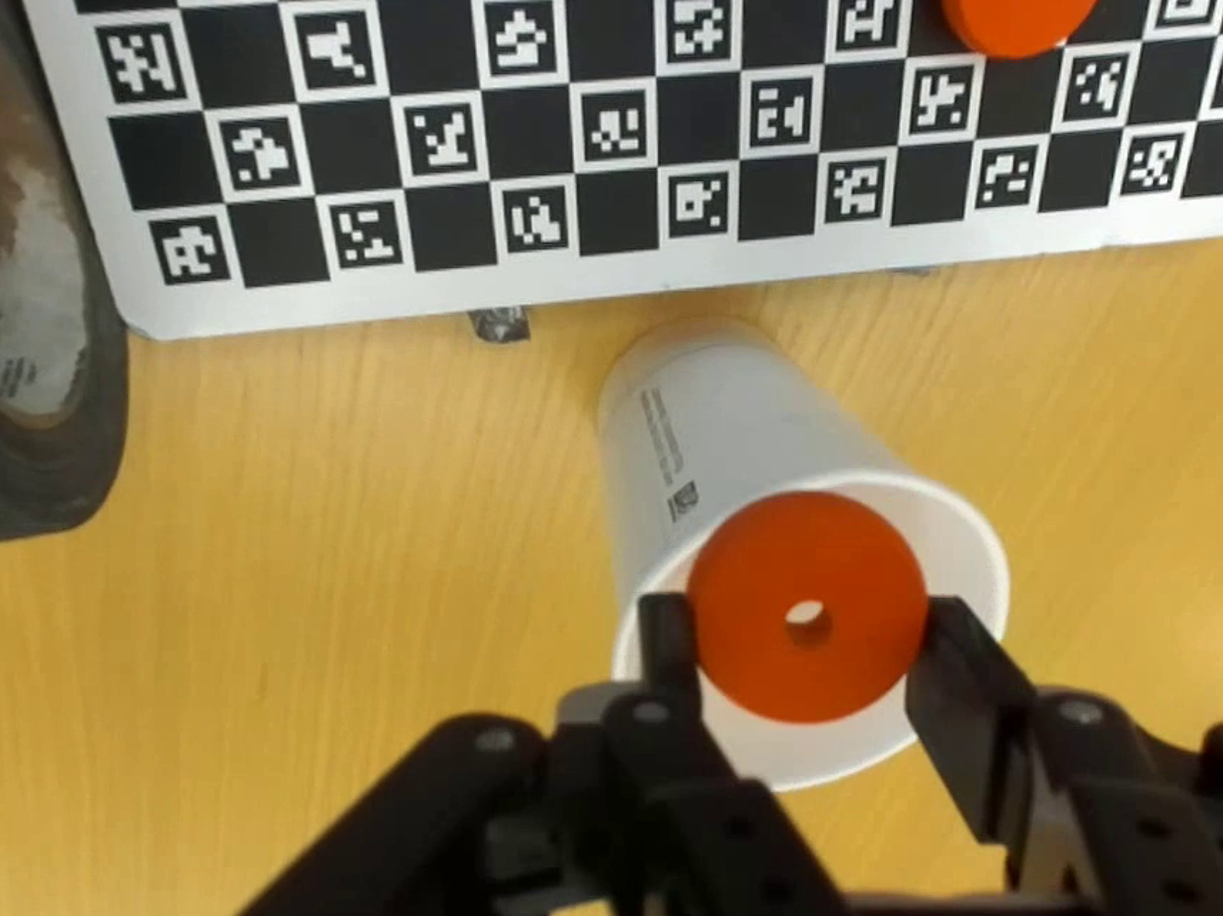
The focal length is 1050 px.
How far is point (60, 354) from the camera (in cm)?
22.0
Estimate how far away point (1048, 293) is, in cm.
31.0
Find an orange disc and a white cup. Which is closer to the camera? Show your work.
Orange disc: at (808, 542), depth ≈ 16.6 cm
White cup: at (697, 427), depth ≈ 23.5 cm
Compare the depths: 16.6 < 23.5
Closer to the camera: orange disc
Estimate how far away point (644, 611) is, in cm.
15.7
